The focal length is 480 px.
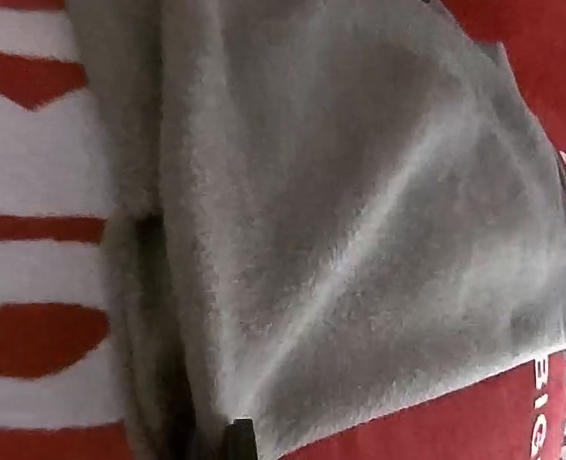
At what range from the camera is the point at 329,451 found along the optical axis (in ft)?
0.607

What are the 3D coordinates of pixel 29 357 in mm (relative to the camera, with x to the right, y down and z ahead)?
(-69, 33, 113)

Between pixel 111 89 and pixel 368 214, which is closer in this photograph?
pixel 111 89

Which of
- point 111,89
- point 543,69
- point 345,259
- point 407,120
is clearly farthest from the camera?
point 543,69

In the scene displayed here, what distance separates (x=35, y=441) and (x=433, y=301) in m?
0.189

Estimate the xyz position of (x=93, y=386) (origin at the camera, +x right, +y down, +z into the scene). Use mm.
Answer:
(-54, 44, 124)

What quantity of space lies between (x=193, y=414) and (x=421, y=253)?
0.145 meters

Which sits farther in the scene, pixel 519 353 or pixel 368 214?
pixel 519 353

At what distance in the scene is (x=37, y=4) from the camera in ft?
0.465

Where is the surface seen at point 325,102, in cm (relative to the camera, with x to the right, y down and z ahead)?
(2.0, -5.7, 20.6)

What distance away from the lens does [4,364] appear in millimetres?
108

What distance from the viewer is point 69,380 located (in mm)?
120

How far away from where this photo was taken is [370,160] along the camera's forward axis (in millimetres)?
215

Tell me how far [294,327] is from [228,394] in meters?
0.039

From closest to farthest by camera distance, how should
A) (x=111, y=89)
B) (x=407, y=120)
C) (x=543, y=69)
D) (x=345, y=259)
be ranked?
1. (x=111, y=89)
2. (x=345, y=259)
3. (x=407, y=120)
4. (x=543, y=69)

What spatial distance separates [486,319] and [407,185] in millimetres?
99

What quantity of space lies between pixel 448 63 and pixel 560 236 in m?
0.186

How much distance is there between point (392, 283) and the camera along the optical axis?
209mm

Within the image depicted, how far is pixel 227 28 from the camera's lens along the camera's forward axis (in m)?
0.176

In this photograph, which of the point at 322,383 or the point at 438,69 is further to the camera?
the point at 438,69

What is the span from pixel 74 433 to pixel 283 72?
0.513 ft

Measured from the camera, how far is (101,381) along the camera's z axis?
126 millimetres

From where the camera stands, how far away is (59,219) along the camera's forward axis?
128 mm
